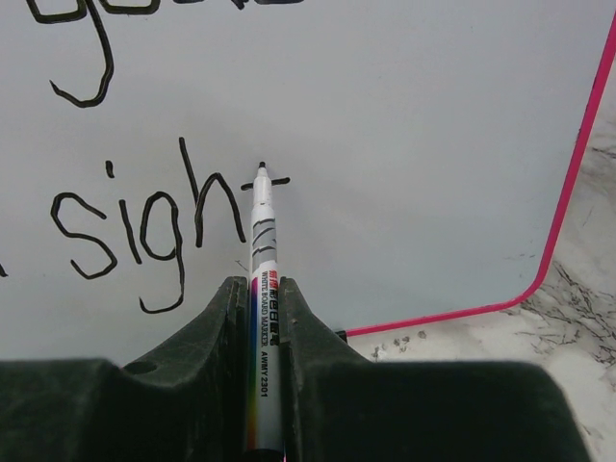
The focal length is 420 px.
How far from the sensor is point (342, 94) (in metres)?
0.184

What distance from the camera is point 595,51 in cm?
19.3

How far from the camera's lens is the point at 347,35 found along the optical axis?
171mm

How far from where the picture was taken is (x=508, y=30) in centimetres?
18.1

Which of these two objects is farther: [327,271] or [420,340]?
[420,340]

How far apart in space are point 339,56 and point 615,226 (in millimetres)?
281

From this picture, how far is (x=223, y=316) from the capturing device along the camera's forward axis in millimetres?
102

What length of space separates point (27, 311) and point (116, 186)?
0.319ft

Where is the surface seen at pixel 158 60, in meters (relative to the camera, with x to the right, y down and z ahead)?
(-0.060, -0.068, 0.163)

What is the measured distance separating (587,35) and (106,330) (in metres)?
0.282

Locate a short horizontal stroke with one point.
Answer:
(278,181)

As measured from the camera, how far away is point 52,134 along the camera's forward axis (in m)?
0.171

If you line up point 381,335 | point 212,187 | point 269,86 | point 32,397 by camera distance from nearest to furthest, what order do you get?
point 32,397
point 269,86
point 212,187
point 381,335

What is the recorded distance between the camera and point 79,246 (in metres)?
0.203

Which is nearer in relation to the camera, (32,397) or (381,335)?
(32,397)

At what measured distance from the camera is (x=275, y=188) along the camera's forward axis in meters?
0.204

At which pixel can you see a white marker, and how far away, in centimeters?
(262, 251), 14.8 centimeters

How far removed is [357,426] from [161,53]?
0.168 meters

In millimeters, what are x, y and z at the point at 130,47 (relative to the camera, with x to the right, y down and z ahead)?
(-70, -72, 159)
